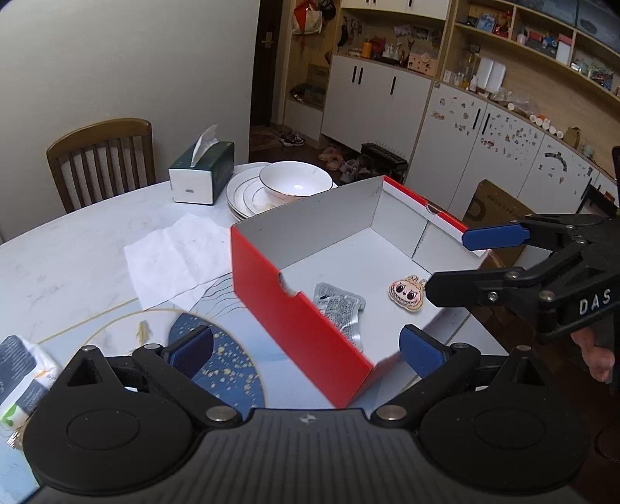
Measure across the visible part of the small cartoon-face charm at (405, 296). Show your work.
Actual size ≈ 4.6 cm
Opposite edges: (404, 309), (407, 276)
Apparent size = sqrt((407 - 404)^2 + (309 - 276)^2) = 33 px
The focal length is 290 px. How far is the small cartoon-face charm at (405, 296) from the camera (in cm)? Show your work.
Depth = focal length * actual size / apparent size = 290 * 4.6 / 33 = 40.4 cm
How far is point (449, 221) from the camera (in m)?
0.389
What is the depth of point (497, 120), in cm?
133.2
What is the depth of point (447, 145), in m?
1.672
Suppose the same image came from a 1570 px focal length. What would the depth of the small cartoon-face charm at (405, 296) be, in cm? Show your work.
Depth = focal length * actual size / apparent size = 1570 * 4.6 / 33 = 218.8 cm
